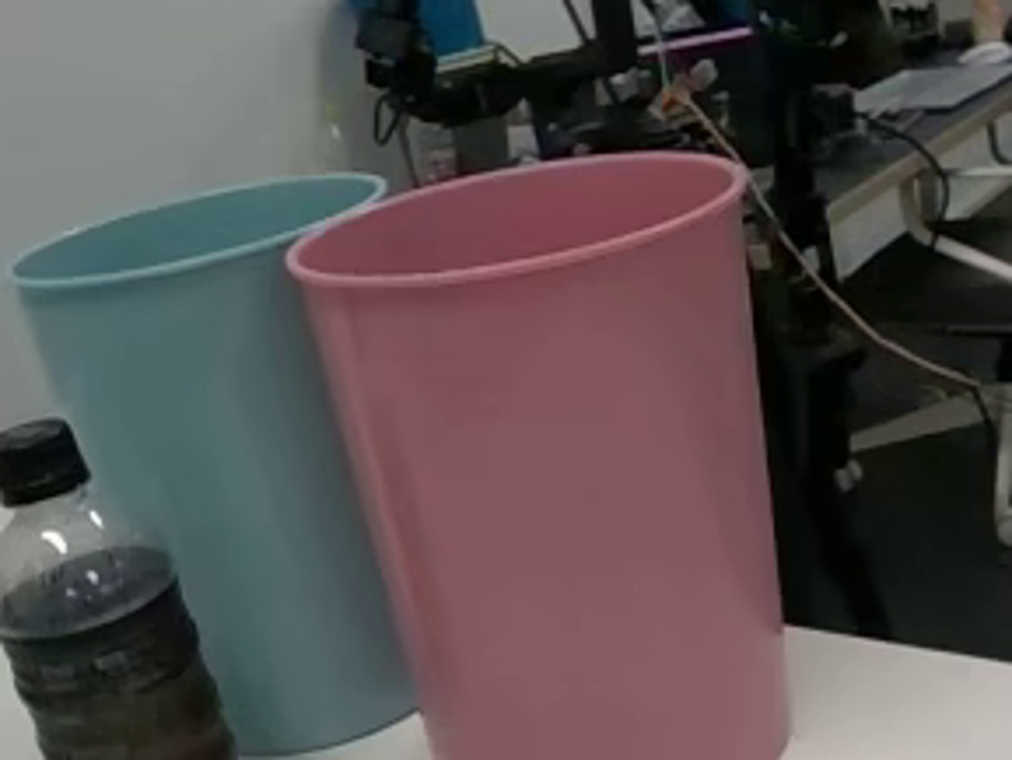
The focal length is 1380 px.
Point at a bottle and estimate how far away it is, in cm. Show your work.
Position in the image: (113, 670)
Endpoints: (16, 693), (195, 624)
Apparent size = sqrt((195 - 16)**2 + (693 - 624)**2) = 192 px
Actual size ~ 6.8 cm
Depth = focal length * actual size / apparent size = 1380 * 6.8 / 192 = 48.9 cm
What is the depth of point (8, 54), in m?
1.73
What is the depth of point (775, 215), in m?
1.04
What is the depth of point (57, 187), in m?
1.80
